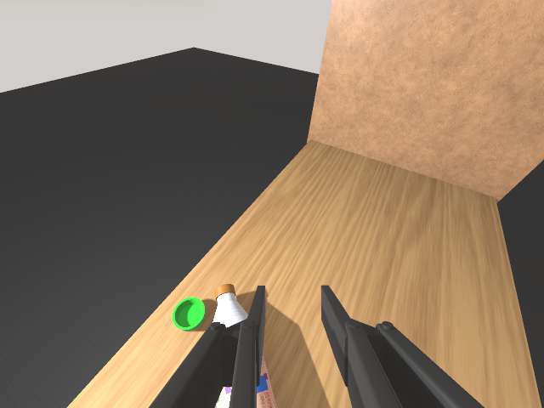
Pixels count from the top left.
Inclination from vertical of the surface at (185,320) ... 90°
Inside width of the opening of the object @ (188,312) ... 4 cm
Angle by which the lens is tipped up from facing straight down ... 45°
